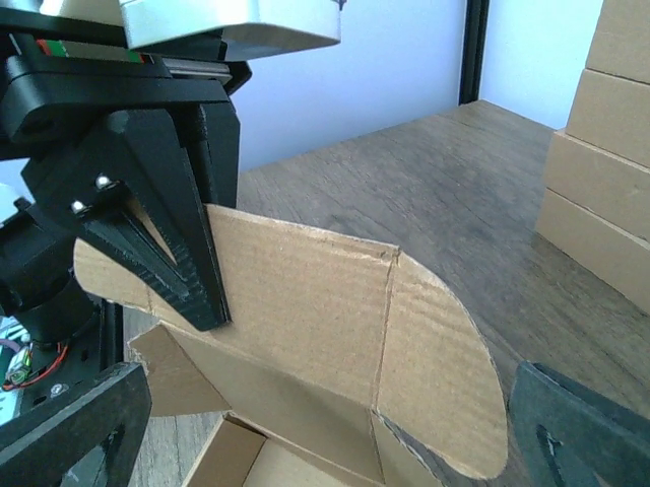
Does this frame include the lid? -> yes
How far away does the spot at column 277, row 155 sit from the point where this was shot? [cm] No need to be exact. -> 76 centimeters.
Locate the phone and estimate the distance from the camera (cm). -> There isn't a phone in this view.
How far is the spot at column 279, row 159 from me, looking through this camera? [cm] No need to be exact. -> That's 70 centimeters.
